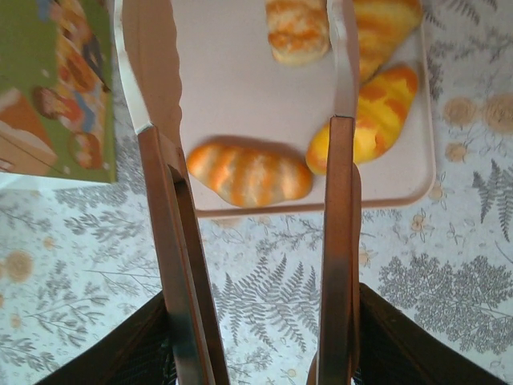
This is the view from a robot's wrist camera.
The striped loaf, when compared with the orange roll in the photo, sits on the left.
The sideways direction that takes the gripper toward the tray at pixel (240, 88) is left.
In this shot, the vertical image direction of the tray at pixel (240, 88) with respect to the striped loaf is up.
